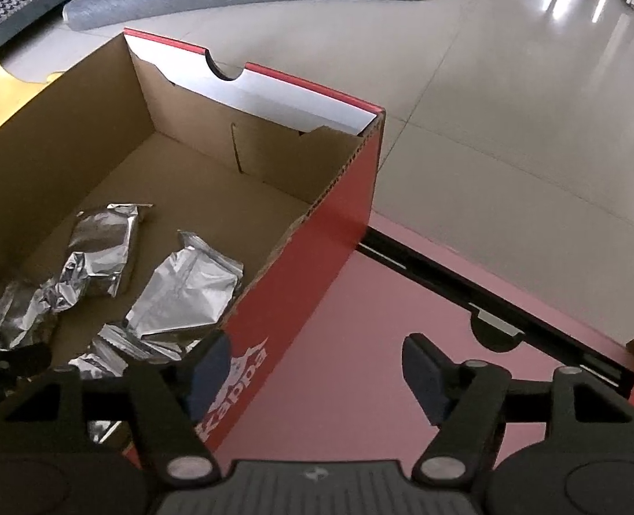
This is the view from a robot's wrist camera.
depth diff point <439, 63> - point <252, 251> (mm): 560
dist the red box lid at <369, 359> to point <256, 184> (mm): 165
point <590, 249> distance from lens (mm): 630
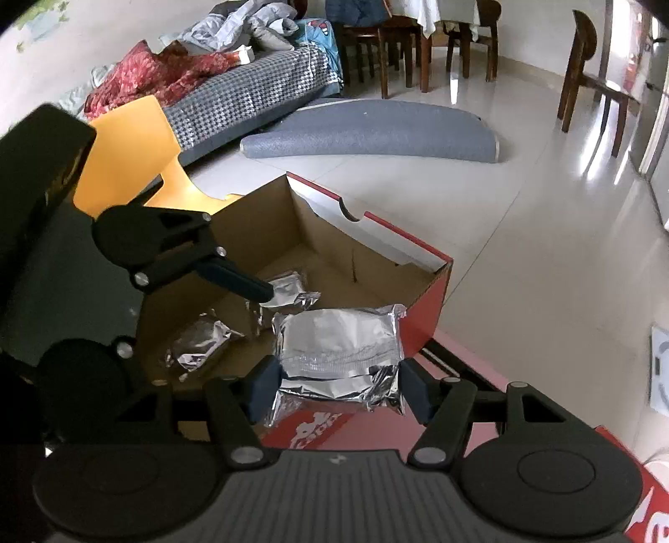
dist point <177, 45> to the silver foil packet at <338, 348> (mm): 1673
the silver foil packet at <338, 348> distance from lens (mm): 155
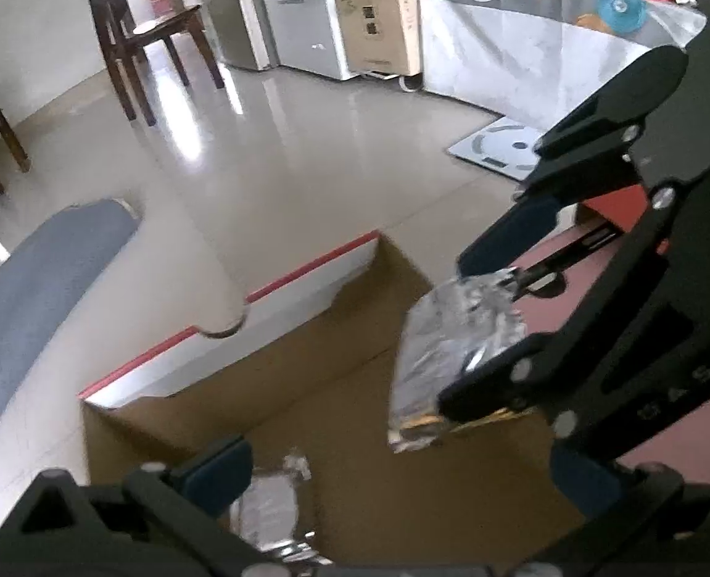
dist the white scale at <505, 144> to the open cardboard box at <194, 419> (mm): 971
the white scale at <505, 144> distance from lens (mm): 1029
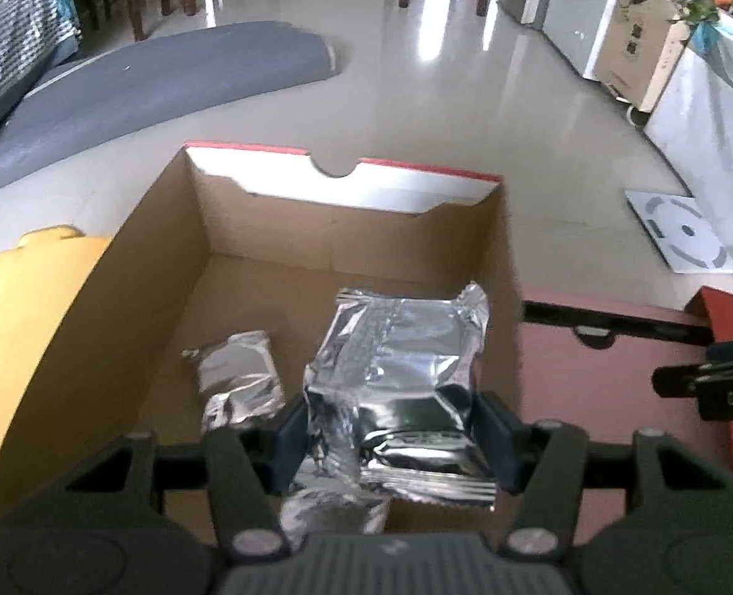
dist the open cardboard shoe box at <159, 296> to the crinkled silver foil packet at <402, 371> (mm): 241
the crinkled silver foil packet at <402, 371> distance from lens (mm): 141
